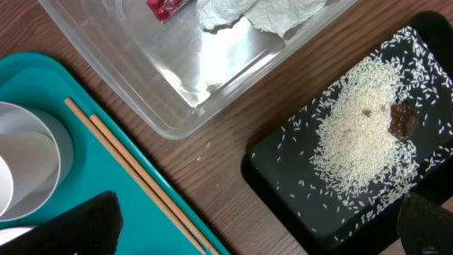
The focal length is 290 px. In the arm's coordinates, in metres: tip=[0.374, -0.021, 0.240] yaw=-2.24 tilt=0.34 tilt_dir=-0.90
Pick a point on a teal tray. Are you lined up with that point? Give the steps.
Teal tray: at (29, 81)
Where the gripper would land: (242, 111)
Error right in the picture ≈ -0.236 m
Error up in the picture ≈ 0.034 m
Picture right, in the arm's axes = (cos(yaw), sin(yaw)) = (cos(-2.24), sin(-2.24)) = (-0.620, -0.784)
Picture up, in the arm's axes = (-sin(yaw), cos(yaw)) = (0.784, -0.620)
Move = error right × picture right + error up × picture up = -0.236 × (-0.620, -0.784) + 0.034 × (0.784, -0.620) = (0.173, 0.164) m
Target = tip + move = (0.374, -0.021) + (0.173, 0.164) = (0.547, 0.143) m
Distance to move = √(0.173² + 0.164²) = 0.238 m
Lined up (within 0.02 m)? 0.238 ≥ 0.02, so no
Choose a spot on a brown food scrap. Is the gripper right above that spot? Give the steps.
Brown food scrap: at (403, 127)
Where the gripper would land: (242, 111)
Error right in the picture ≈ 0.189 m
Error up in the picture ≈ -0.016 m
Picture right, in the arm's axes = (cos(yaw), sin(yaw)) = (cos(-2.24), sin(-2.24)) = (-0.620, -0.784)
Picture up, in the arm's axes = (-sin(yaw), cos(yaw)) = (0.784, -0.620)
Move = error right × picture right + error up × picture up = 0.189 × (-0.620, -0.784) + (-0.016) × (0.784, -0.620) = (-0.130, -0.138) m
Target = tip + move = (0.374, -0.021) + (-0.130, -0.138) = (0.244, -0.159) m
Distance to move = √((-0.130)² + (-0.138)²) = 0.190 m
Lined up (within 0.02 m)? 0.190 ≥ 0.02, so no
